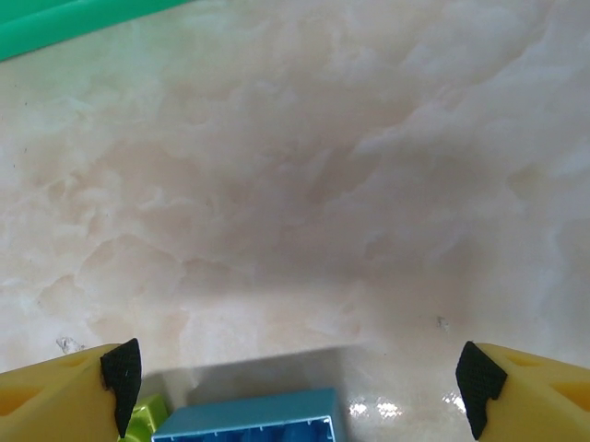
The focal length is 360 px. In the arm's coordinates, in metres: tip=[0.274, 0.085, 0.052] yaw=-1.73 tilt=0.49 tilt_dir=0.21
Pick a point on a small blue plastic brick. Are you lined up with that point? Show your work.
Small blue plastic brick: pixel (304, 416)
Going straight down, the gripper lands at: (319, 318)
Gap right in the image ~ -0.003 m
Gap up in the image ~ -0.028 m
Image right, in the arm's axes = (cos(yaw), sin(yaw)) = (cos(-1.73), sin(-1.73)) = (-0.159, -0.987)
Image up, in the arm's axes = (-sin(yaw), cos(yaw)) = (0.987, -0.159)
Move = gap right * image right + gap up * image up = -0.003 * (-0.159, -0.987) + (-0.028) * (0.987, -0.159) = (-0.027, 0.007) m
Goal = tip + move = (0.274, 0.085) + (-0.027, 0.007) = (0.247, 0.092) m
Length of the move = sqrt((-0.027)**2 + 0.007**2) = 0.028 m
Lined up (within 0.02 m)? 0.028 >= 0.02, so no
